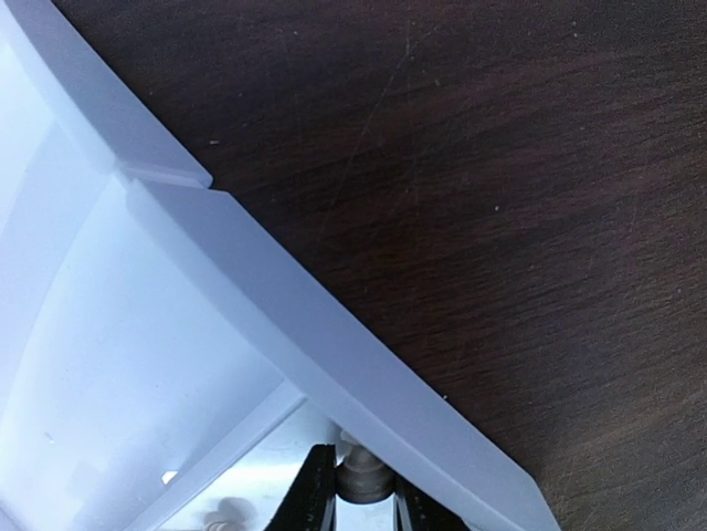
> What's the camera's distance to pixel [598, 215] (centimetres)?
9
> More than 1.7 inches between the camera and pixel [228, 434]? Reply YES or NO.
YES.
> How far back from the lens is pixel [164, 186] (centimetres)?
6
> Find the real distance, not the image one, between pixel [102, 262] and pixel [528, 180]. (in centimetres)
13
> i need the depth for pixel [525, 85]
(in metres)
0.09
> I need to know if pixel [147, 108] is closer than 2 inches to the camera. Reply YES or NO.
NO.
